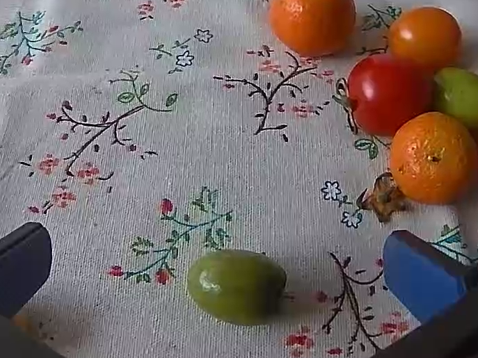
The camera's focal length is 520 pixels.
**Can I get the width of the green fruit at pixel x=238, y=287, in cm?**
3.4 cm.

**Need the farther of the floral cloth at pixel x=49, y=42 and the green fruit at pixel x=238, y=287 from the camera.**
The floral cloth.

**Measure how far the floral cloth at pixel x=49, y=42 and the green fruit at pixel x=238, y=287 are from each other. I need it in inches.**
6.7 in.

